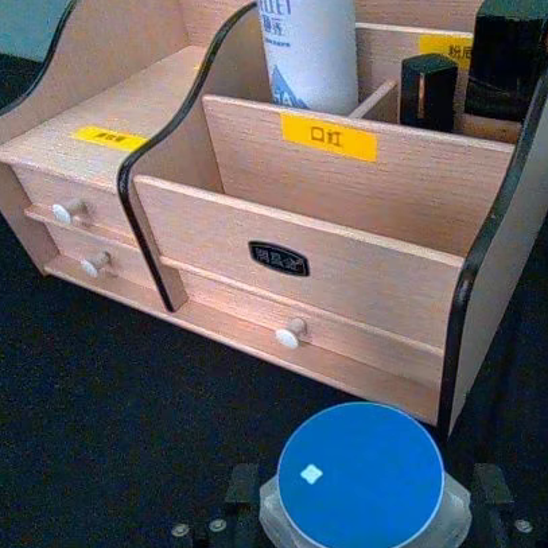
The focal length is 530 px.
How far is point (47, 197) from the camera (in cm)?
29.9
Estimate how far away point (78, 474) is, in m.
0.240
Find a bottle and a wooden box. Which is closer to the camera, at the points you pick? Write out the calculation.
Bottle: pixel (307, 23), depth ≈ 23.0 cm
Wooden box: pixel (358, 264), depth ≈ 20.8 cm
Depths: 20.8 < 23.0
Answer: wooden box
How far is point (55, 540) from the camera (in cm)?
21.9
